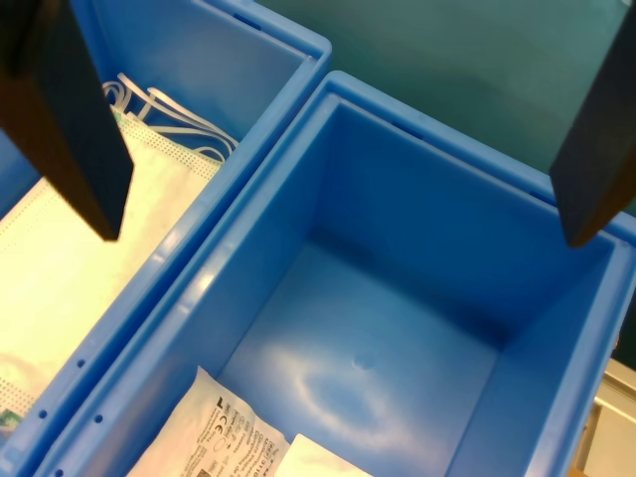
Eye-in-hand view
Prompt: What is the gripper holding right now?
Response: Nothing

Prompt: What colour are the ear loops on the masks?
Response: White

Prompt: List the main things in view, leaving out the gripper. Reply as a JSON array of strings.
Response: ["blue bin with white packets", "blue bin with white face masks"]

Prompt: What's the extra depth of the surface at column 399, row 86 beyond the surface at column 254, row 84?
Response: Seen from the camera, the surface at column 399, row 86 lies further off than the surface at column 254, row 84 by about 5.4 cm.

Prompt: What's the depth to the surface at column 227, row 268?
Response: In camera coordinates, the surface at column 227, row 268 has a depth of 23.1 cm.

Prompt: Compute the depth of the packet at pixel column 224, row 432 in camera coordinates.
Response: The packet at pixel column 224, row 432 lies at roughly 28.1 cm from the camera.

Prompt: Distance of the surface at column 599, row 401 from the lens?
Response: The surface at column 599, row 401 has a depth from the camera of 33.2 cm.

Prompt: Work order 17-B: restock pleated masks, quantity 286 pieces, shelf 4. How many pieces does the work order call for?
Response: 286 pieces

